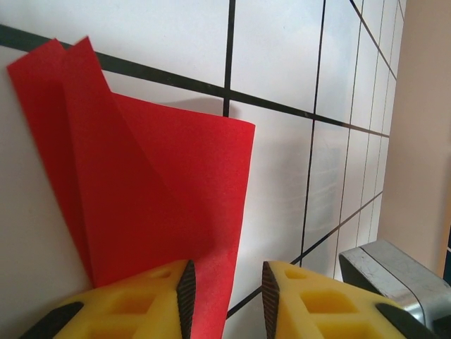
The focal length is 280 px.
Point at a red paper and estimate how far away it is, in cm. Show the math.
Location: (148, 176)
Edge pixels: (83, 262), (163, 106)
Span in the image = √((163 − 83)² + (262 − 106)²) = 175 px
Actual span ≈ 4.7 cm
Depth = focal length × actual span / span in the image = 280 × 4.7 / 175 = 7.5 cm
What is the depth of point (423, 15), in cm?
51.5
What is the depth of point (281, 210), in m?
0.166
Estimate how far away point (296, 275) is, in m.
0.079
